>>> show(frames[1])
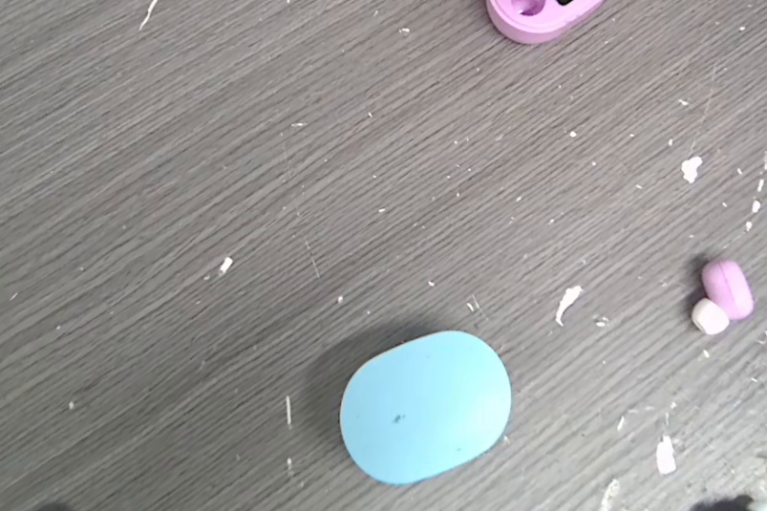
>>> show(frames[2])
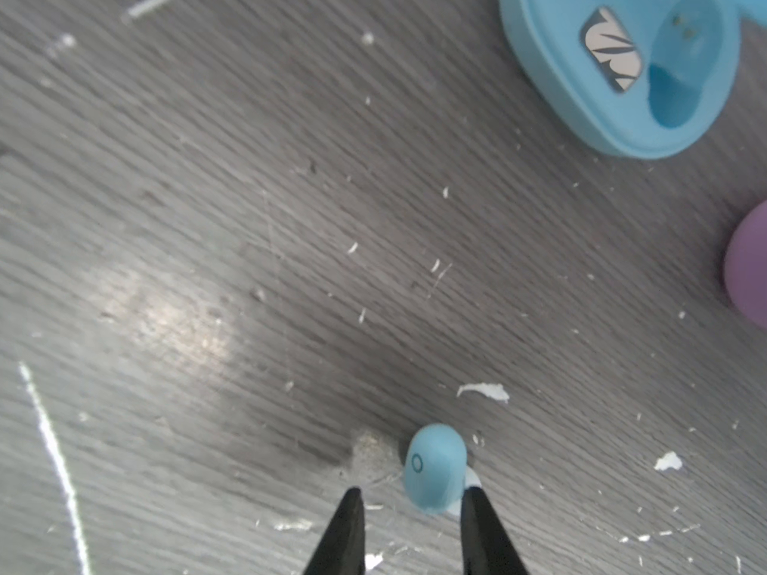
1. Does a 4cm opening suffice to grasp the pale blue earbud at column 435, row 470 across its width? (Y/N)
Y
